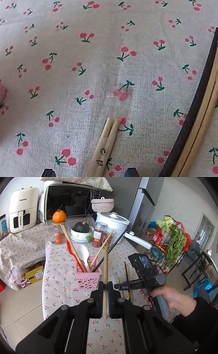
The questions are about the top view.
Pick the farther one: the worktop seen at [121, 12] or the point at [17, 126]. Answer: The worktop seen at [121, 12] is further away.
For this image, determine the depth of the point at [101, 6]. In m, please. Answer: 0.193 m from the camera.
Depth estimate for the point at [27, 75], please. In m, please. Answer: Approximately 0.169 m.
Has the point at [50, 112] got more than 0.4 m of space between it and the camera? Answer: no
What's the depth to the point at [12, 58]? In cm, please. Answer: It's roughly 18.1 cm from the lens.
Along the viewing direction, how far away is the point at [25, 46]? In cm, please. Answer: Estimated at 18.4 cm.
